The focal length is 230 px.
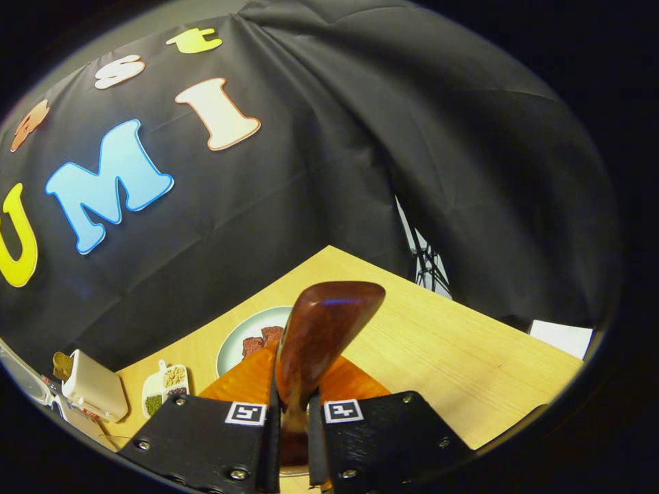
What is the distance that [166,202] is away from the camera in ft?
1.46

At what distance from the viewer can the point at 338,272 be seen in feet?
1.54

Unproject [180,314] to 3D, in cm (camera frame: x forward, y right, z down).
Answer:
(49.3, -41.2, 22.0)

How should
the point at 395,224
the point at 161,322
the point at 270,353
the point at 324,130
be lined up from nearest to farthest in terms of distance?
the point at 270,353
the point at 161,322
the point at 324,130
the point at 395,224

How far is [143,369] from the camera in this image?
12.58 inches

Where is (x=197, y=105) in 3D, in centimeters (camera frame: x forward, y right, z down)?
(42.8, -35.7, -48.3)

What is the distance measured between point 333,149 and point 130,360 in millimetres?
1008

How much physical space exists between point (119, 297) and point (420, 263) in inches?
40.81

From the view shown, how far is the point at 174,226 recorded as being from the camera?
1.526 feet

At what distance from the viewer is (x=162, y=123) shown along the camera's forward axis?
1.269 feet

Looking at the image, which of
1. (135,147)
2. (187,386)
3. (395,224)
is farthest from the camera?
(395,224)

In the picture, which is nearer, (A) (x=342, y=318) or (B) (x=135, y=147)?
(A) (x=342, y=318)

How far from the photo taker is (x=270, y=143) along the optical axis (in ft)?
1.82

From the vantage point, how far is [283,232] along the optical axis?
613 millimetres

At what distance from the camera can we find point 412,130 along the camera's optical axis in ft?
1.57

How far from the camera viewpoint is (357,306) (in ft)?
0.21

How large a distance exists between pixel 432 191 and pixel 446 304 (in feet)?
1.23

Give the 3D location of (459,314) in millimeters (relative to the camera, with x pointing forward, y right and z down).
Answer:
(269, 196, 107)

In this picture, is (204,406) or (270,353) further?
(270,353)

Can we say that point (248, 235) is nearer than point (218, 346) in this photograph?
No

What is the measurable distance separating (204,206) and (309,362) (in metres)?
0.56

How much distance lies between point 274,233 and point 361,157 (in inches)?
14.31

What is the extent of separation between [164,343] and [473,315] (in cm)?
76.3
